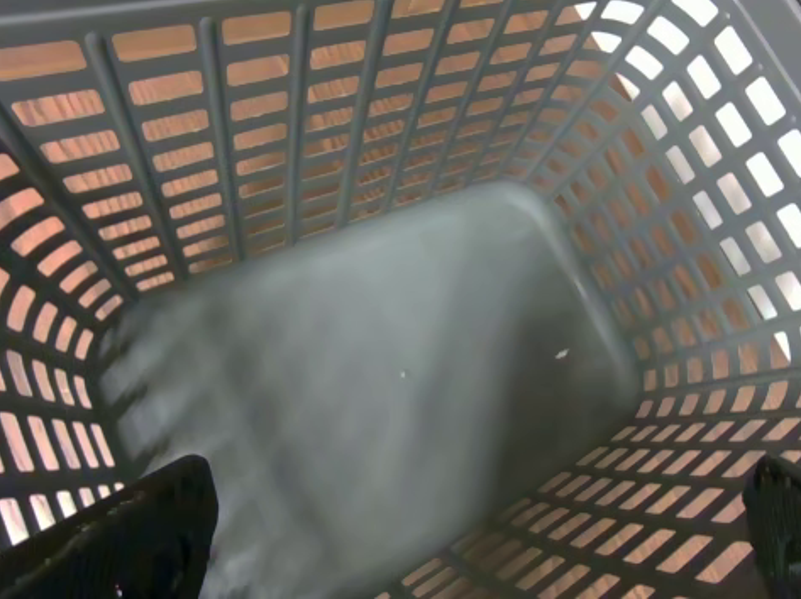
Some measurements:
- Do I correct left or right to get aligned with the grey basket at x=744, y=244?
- right
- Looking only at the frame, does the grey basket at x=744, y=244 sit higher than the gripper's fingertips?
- yes
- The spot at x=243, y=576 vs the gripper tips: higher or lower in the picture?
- lower
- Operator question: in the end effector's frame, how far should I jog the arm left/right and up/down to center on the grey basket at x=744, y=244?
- right 0.173 m, then down 0.054 m
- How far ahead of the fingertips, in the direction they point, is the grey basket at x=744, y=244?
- roughly 0.263 m
